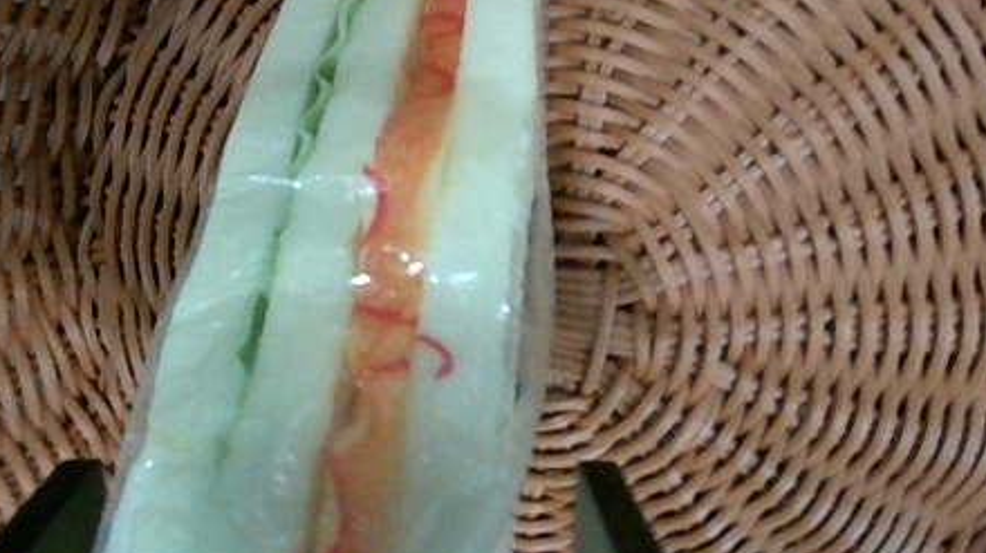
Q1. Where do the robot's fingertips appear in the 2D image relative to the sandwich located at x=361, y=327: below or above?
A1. Below.

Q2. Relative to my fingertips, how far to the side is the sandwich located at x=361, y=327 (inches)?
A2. 0.2 inches right.

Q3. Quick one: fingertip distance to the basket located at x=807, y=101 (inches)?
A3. 4.6 inches.

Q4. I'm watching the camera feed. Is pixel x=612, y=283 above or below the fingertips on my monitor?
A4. Above.

